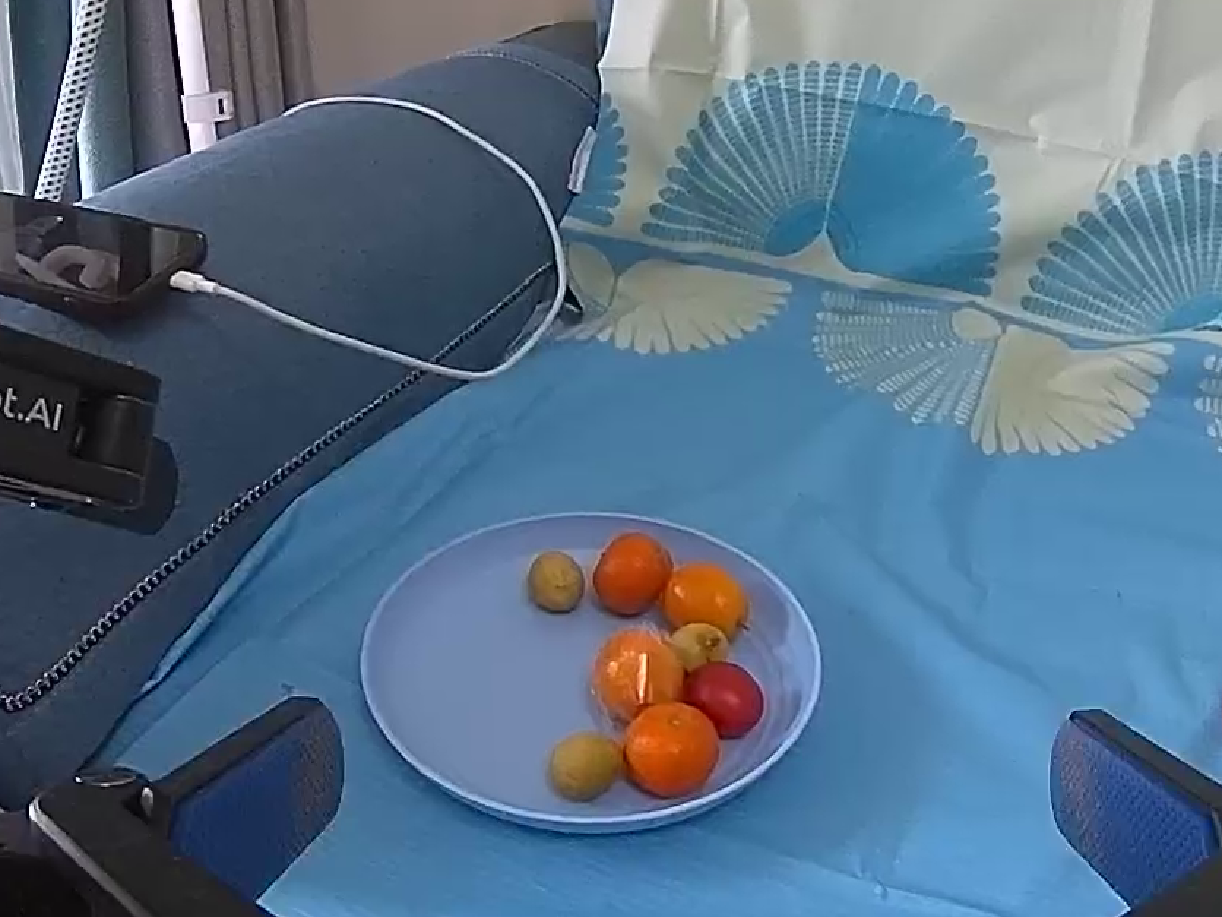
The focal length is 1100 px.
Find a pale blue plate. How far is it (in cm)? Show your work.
Position in the image: (469, 673)
Edges: (361, 672), (820, 672)
Size in the image = 820 - 361 = 459 px
True size ≈ 19.0 cm
Depth = focal length * true size / size in the image = 1100 * 19.0 / 459 = 45.5 cm
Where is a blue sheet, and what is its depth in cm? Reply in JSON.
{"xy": [981, 594], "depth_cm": 52.1}
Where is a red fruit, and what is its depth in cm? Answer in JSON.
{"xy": [721, 692], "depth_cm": 43.2}
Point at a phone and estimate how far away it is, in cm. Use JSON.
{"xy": [95, 263], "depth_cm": 43.1}
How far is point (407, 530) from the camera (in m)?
0.546
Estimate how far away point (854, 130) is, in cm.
73.3
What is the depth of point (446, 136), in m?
0.663
